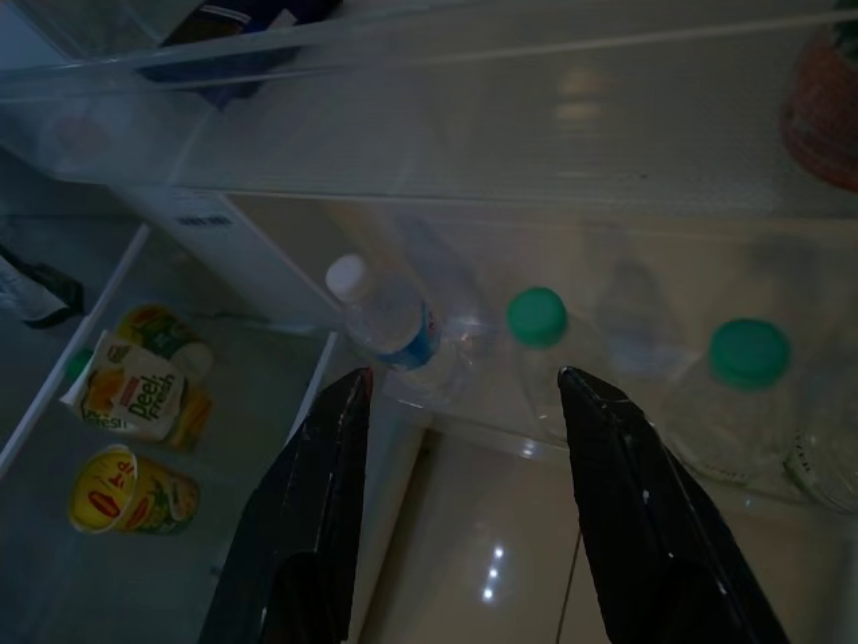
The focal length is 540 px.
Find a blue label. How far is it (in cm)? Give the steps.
Pixel: (418, 352)
Edges: (395, 367), (435, 322)
Size in the image = sqrt((435 - 395)^2 + (367 - 322)^2) = 60 px
Actual size ≈ 4.7 cm
Depth = focal length * actual size / size in the image = 540 * 4.7 / 60 = 42.3 cm
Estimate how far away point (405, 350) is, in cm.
40.0
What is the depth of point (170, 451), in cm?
58.9
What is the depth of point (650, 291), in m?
0.366
